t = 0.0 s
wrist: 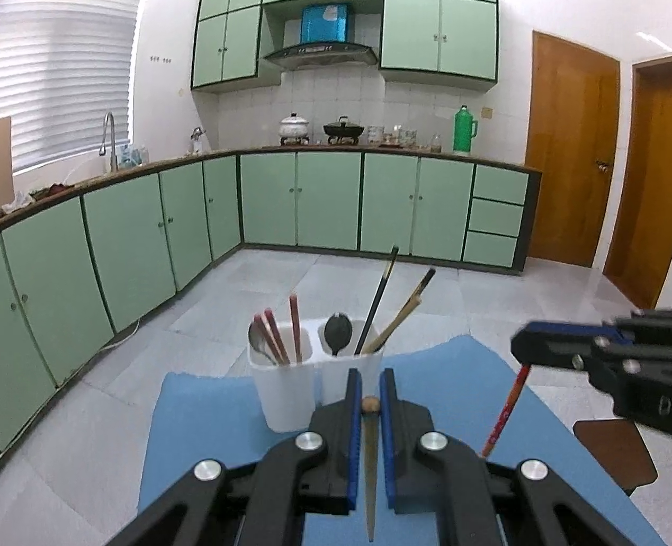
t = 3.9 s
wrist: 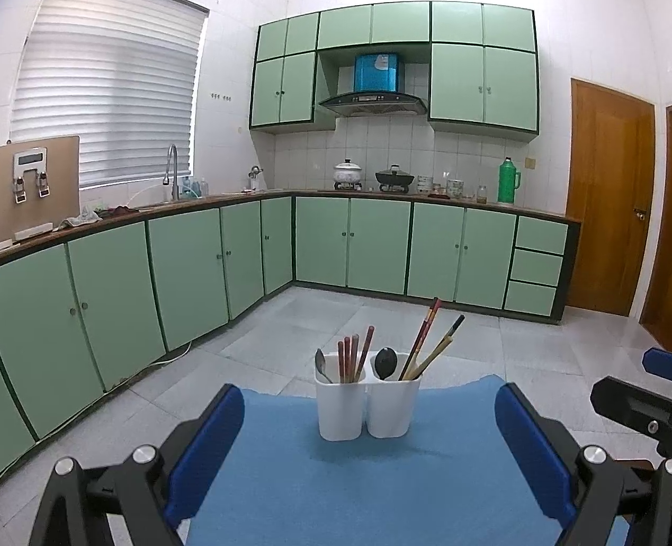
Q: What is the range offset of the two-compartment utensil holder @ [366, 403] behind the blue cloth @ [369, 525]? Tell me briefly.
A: The two-compartment utensil holder @ [366, 403] is farther by 0.5 feet.
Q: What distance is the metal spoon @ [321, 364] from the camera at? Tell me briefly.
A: It's roughly 1.5 feet from the lens.
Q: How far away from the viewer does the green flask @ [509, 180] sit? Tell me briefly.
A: Around 6.3 feet.
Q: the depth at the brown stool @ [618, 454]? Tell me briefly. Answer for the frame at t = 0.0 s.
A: Roughly 1.6 feet from the viewpoint.
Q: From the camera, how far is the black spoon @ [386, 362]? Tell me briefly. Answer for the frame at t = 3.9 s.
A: Close to 1.5 feet.
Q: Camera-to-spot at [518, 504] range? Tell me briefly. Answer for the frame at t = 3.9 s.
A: Roughly 1.0 feet from the viewpoint.
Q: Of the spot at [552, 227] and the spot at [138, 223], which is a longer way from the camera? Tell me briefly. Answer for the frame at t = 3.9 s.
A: The spot at [552, 227], I'd say.
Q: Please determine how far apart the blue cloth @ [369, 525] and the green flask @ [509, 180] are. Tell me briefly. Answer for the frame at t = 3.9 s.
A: Estimated: 7.2 feet.
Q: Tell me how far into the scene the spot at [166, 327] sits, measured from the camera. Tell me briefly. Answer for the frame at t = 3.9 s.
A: Estimated at 4.9 feet.
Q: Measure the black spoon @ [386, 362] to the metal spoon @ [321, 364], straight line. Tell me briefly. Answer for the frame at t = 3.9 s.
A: Close to 0.3 feet.
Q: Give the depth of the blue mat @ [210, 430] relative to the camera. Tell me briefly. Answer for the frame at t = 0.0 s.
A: Roughly 1.2 feet from the viewpoint.
